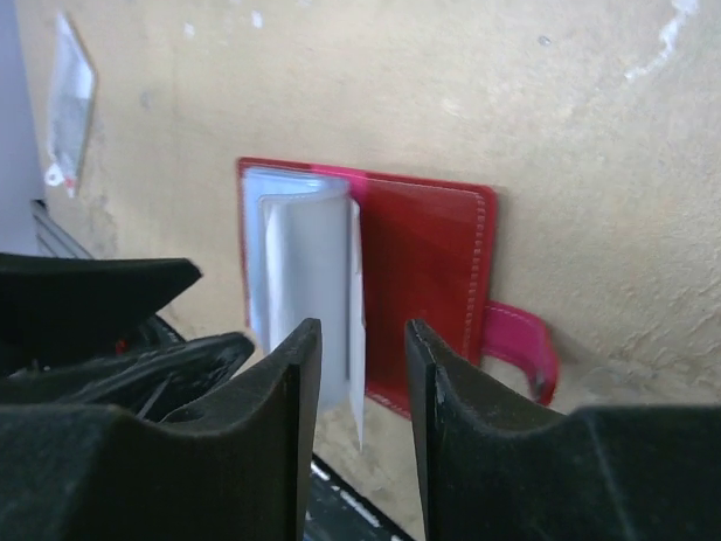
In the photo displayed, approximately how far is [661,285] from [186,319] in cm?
32.9

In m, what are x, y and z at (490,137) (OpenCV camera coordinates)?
(0.044, -0.045, 0.156)

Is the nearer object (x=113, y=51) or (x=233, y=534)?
(x=233, y=534)

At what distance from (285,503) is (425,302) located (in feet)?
0.368

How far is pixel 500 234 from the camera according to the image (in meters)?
0.161

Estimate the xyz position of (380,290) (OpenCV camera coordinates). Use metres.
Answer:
(0.009, 0.009, 0.204)

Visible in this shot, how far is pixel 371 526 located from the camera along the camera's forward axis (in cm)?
24.4

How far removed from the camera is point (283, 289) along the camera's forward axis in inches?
7.30

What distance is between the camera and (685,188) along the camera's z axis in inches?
4.73

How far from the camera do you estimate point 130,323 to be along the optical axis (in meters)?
0.216

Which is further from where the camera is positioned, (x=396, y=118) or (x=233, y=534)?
(x=396, y=118)

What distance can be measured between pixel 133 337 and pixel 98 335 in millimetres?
230

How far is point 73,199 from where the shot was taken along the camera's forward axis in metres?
0.519

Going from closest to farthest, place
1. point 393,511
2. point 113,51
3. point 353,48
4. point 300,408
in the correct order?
1. point 300,408
2. point 353,48
3. point 393,511
4. point 113,51

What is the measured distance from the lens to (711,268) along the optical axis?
119 millimetres

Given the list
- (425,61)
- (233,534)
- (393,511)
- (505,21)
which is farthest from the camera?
(393,511)

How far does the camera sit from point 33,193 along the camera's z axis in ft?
2.066

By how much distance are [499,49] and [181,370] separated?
156 millimetres

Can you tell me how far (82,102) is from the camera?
42.1cm

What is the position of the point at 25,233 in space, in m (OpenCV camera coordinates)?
(-0.470, -0.052, 0.643)

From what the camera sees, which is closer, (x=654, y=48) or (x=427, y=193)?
(x=654, y=48)

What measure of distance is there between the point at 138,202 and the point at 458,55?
317 mm

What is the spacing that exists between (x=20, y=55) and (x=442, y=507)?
709mm
